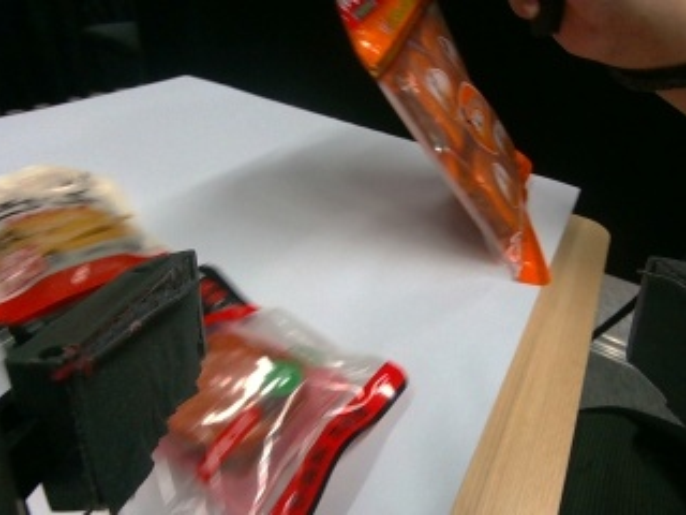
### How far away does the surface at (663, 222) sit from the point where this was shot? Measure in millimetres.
947

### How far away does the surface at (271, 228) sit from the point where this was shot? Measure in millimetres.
335

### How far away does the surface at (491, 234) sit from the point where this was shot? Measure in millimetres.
304

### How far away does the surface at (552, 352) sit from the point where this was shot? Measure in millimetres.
280

